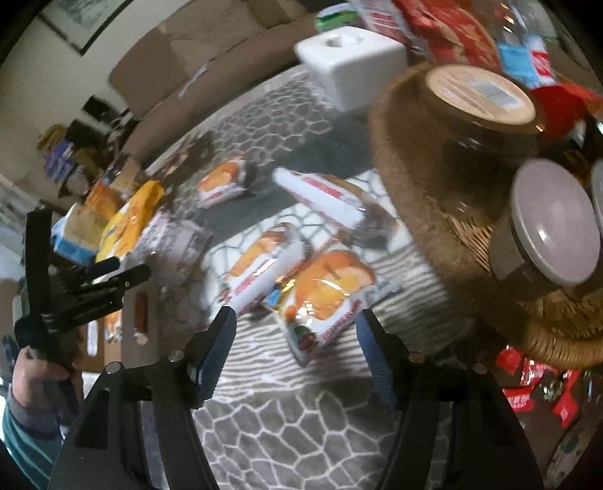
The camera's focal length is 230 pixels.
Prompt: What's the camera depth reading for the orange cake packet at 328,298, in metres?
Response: 0.156

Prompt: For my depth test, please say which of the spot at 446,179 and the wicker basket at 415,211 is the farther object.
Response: spot at 446,179

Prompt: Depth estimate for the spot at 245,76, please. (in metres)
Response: 0.731

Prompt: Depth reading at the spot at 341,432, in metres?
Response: 0.141

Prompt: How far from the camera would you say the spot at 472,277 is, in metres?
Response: 0.088

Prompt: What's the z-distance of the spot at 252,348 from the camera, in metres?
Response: 0.205

